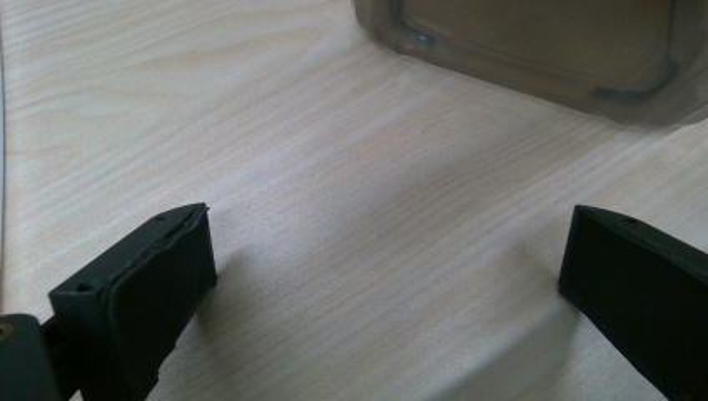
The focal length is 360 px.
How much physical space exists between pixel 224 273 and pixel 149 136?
5.6 cm

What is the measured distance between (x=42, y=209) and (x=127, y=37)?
0.073 metres

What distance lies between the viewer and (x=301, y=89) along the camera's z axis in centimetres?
13.0

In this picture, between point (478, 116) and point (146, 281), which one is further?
point (478, 116)

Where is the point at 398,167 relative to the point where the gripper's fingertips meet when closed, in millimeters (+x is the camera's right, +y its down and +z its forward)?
(5, -18, 3)

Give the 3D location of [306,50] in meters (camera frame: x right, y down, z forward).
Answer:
(-0.018, -0.057, 0.138)

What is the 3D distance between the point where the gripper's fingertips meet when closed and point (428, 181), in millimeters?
19

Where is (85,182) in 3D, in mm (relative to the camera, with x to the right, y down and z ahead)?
(-85, -6, 113)

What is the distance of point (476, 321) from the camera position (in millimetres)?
97

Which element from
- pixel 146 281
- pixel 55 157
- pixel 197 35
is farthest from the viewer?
pixel 197 35

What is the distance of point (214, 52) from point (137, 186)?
0.059 meters

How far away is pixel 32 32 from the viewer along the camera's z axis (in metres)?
0.141

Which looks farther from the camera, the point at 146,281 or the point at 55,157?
the point at 55,157

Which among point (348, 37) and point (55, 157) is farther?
point (348, 37)

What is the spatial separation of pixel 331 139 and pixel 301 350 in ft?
0.215

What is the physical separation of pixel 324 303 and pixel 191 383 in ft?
0.126

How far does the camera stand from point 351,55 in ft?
0.449

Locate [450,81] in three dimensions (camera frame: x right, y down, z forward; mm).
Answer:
(35, -44, 132)

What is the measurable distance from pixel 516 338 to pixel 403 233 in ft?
0.135

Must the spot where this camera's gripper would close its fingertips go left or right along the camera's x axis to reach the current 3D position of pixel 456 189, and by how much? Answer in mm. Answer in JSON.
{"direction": "right", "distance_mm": 23}

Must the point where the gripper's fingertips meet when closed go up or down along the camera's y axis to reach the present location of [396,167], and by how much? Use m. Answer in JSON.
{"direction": "up", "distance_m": 0.018}

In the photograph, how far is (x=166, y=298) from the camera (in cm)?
7.0

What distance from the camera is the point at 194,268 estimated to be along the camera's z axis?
7.8 cm

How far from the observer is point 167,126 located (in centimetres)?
12.3

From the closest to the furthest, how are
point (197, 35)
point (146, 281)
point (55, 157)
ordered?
1. point (146, 281)
2. point (55, 157)
3. point (197, 35)

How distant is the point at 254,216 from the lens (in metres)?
0.109

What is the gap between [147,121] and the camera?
0.123 meters
